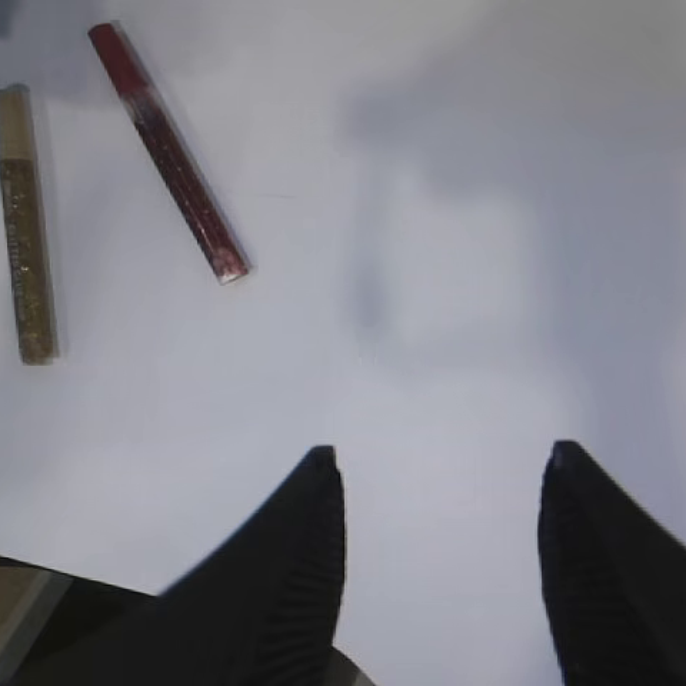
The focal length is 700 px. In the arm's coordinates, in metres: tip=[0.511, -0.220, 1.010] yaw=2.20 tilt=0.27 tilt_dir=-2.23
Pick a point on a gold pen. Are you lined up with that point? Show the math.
Gold pen: pixel (23, 217)
Where the gripper would land: (463, 295)
Offset right in the image ≈ -0.207 m
Offset up in the image ≈ 0.035 m
Image right, in the arm's axes = (cos(yaw), sin(yaw)) = (cos(2.20), sin(2.20)) = (-0.589, 0.808)
Image up, in the arm's axes = (-sin(yaw), cos(yaw)) = (-0.808, -0.589)
Move = offset right · image right + offset up · image up = -0.207 · (-0.589, 0.808) + 0.035 · (-0.808, -0.589) = (0.094, -0.188) m
Goal = tip + move = (0.511, -0.220) + (0.094, -0.188) = (0.605, -0.408) m
Length of the move = √(0.094² + (-0.188)²) = 0.210 m
Lined up (within 0.02 m)? 0.210 ≥ 0.02, so no
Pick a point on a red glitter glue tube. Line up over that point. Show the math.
Red glitter glue tube: pixel (132, 82)
Where the gripper would land: (463, 295)
Offset right in the image ≈ -0.153 m
Offset up in the image ≈ 0.098 m
Image right, in the arm's axes = (cos(yaw), sin(yaw)) = (cos(2.20), sin(2.20)) = (-0.589, 0.808)
Image up, in the arm's axes = (-sin(yaw), cos(yaw)) = (-0.808, -0.589)
Move = offset right · image right + offset up · image up = -0.153 · (-0.589, 0.808) + 0.098 · (-0.808, -0.589) = (0.011, -0.181) m
Goal = tip + move = (0.511, -0.220) + (0.011, -0.181) = (0.522, -0.401) m
Length of the move = √(0.011² + (-0.181)²) = 0.181 m
Already lined up (within 0.02 m)? 0.181 ≥ 0.02, so no
